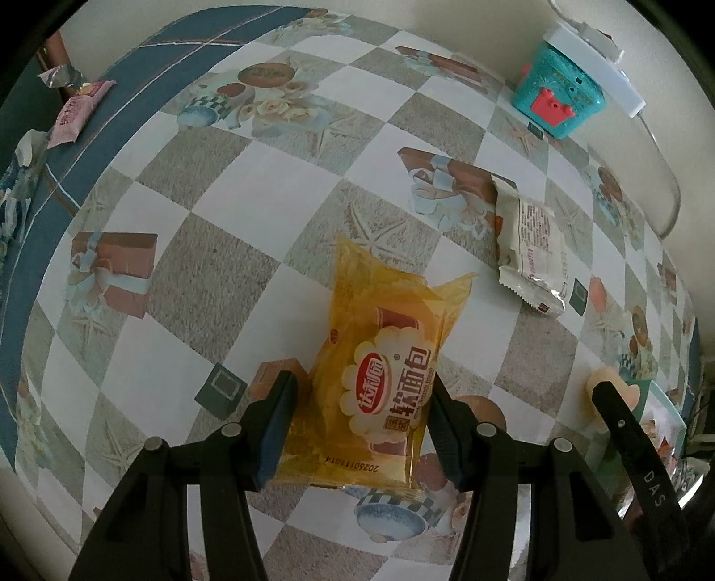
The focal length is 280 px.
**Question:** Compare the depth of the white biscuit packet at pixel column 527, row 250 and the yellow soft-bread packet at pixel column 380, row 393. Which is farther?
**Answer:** The white biscuit packet.

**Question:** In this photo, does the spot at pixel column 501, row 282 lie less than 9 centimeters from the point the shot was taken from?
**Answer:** Nope.

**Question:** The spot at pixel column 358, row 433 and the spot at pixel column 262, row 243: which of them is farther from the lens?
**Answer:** The spot at pixel column 262, row 243.

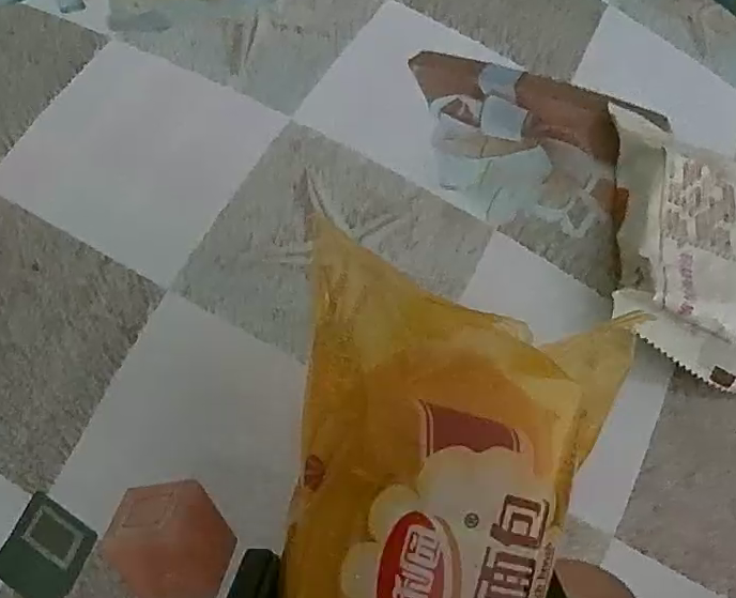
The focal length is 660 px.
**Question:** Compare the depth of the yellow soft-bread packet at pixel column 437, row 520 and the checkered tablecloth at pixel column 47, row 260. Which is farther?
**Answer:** The checkered tablecloth.

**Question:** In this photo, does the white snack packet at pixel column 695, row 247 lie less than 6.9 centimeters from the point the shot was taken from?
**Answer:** Nope.

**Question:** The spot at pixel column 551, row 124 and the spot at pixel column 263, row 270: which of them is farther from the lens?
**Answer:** The spot at pixel column 551, row 124.

